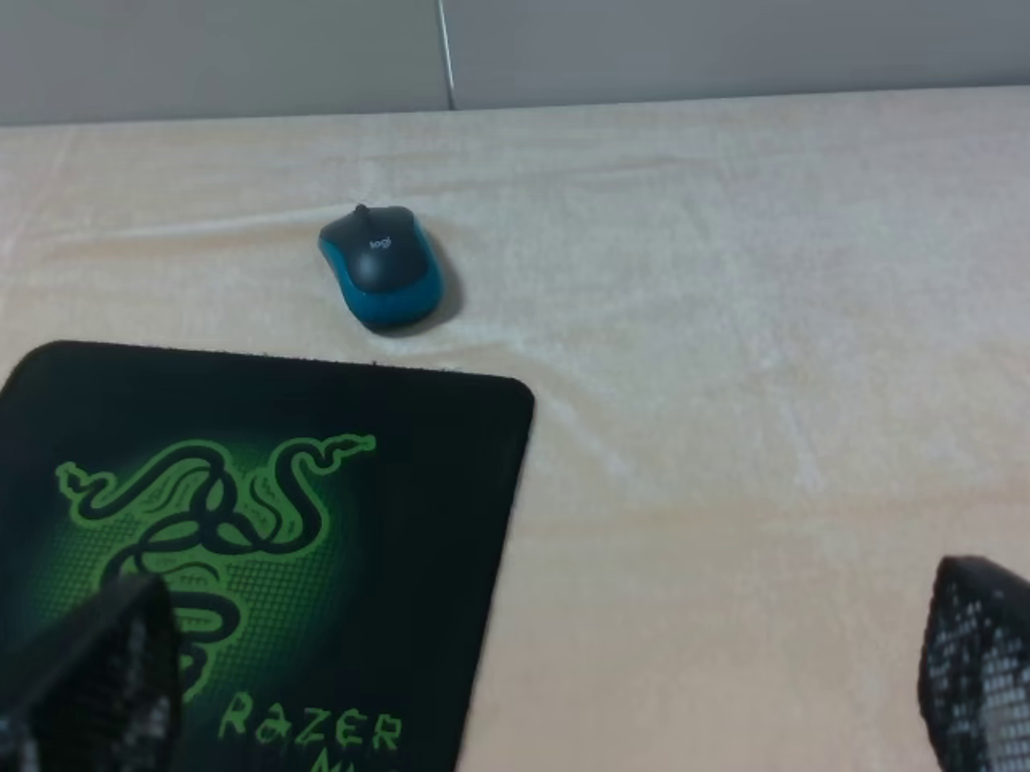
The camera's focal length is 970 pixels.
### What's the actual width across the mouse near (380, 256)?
5.3 cm

